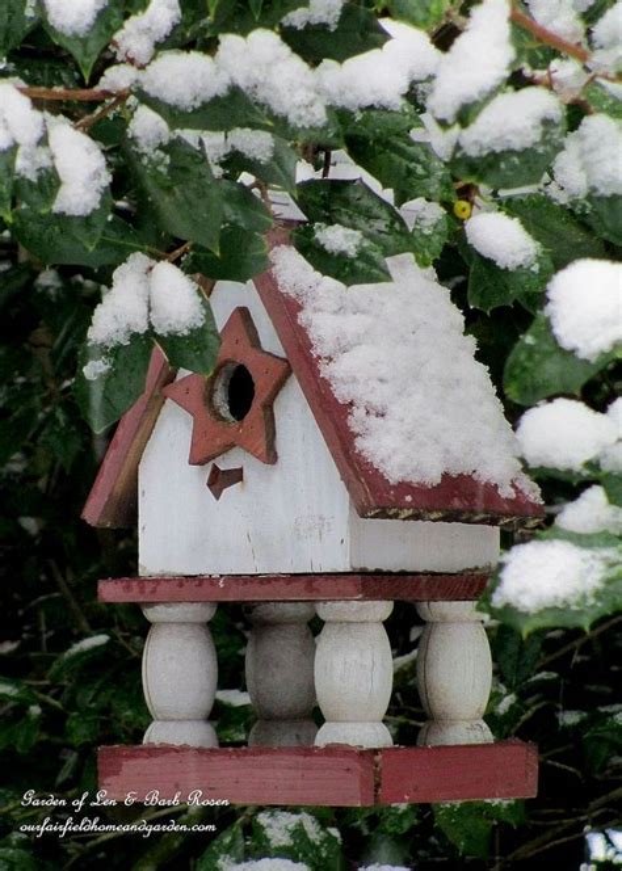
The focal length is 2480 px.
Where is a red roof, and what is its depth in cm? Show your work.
Position in the image: (335, 433)
Edges: (126, 413), (539, 504)
Size in the image = sqrt((539 - 126)**2 + (504 - 413)**2) = 423 px
Physical size ~ 23.2 cm
Distance from the camera = focal length * physical size / size in the image = 2480 * 23.2 / 423 = 136.0 cm
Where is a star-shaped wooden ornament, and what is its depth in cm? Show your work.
Position in the image: (234, 396)
Edges: (219, 455), (249, 312)
Size in the image = sqrt((249 - 219)**2 + (455 - 312)**2) = 146 px
Physical size ~ 8.3 cm
Distance from the camera = focal length * physical size / size in the image = 2480 * 8.3 / 146 = 141.0 cm
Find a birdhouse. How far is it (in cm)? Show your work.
Position in the image: (324, 533)
Edges: (285, 230), (312, 804)
Size in the image = sqrt((312 - 285)**2 + (804 - 230)**2) = 575 px
Physical size ~ 31.9 cm
Distance from the camera = focal length * physical size / size in the image = 2480 * 31.9 / 575 = 137.6 cm
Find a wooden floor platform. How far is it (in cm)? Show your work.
Position in the image: (323, 771)
Edges: (99, 775), (536, 771)
Size in the image = sqrt((536 - 99)**2 + (775 - 771)**2) = 437 px
Physical size ~ 23.8 cm
Distance from the camera = focal length * physical size / size in the image = 2480 * 23.8 / 437 = 135.1 cm
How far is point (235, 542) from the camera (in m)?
1.389
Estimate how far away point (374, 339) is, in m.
1.359
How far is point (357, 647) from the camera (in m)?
1.364
